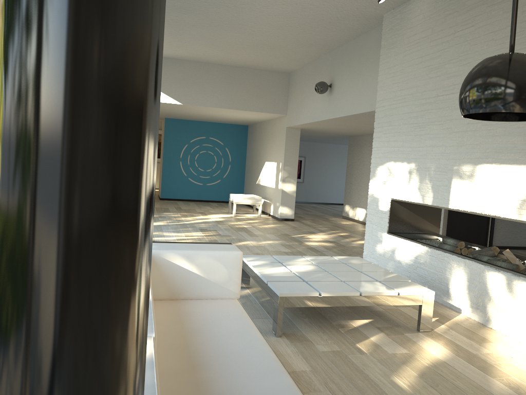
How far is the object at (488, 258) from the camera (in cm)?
399.4
